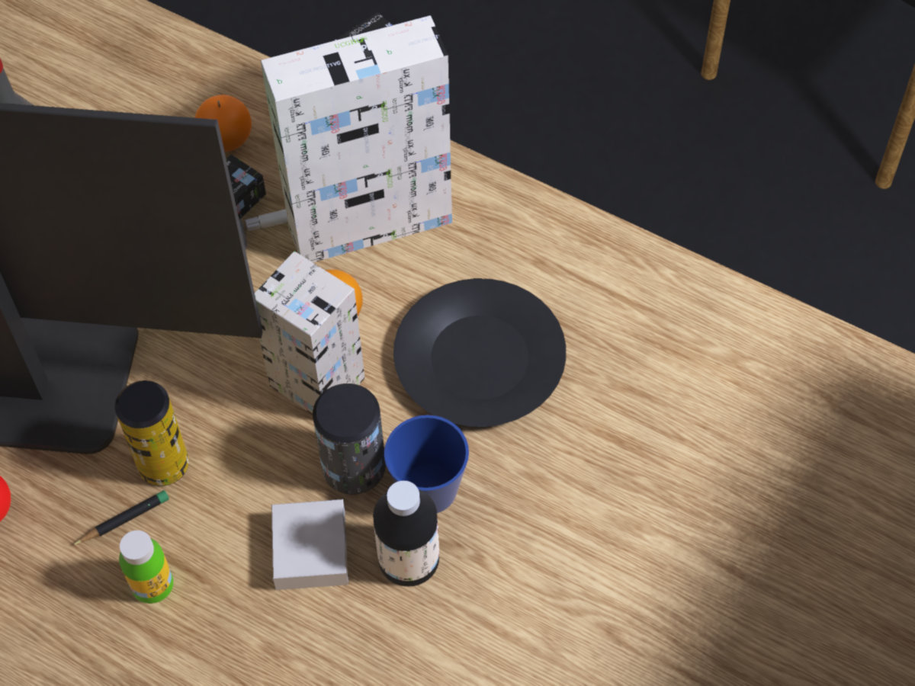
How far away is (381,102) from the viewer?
1.669 metres

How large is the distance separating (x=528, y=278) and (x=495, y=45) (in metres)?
1.349

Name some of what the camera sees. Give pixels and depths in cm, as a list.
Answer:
- box (308, 331): 160.8 cm
- plug (267, 220): 187.9 cm

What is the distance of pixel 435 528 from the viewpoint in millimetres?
1594

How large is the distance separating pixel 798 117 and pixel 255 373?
1.543 metres

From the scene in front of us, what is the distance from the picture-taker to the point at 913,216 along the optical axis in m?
2.896

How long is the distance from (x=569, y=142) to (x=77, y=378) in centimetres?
141.0

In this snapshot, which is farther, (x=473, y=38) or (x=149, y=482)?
(x=473, y=38)

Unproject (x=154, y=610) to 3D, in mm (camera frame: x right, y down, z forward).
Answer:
(-299, 265, 1651)

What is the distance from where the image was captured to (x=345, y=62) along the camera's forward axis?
1638 mm

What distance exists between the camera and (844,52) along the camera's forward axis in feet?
10.133

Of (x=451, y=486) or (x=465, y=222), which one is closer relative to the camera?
(x=451, y=486)

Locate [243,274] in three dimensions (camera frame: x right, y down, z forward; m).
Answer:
(-0.200, -0.064, 1.559)

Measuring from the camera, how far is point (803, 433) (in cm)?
174.4

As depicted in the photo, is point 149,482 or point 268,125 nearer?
point 149,482

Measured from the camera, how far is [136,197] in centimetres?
146.9

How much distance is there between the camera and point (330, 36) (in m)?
3.123

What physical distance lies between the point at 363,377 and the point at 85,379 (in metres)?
0.295
